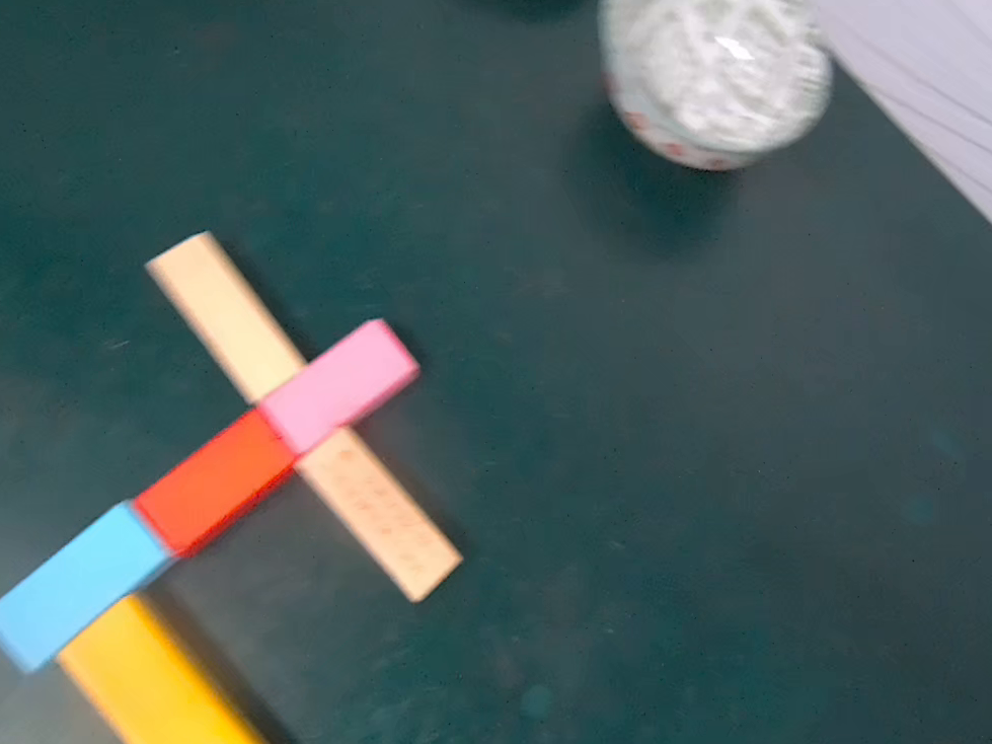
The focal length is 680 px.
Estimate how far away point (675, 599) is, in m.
0.33
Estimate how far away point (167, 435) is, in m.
0.30
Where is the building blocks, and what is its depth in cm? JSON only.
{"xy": [214, 484], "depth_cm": 28.6}
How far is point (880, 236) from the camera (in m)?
0.42
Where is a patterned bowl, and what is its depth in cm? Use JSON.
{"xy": [714, 52], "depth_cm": 37.4}
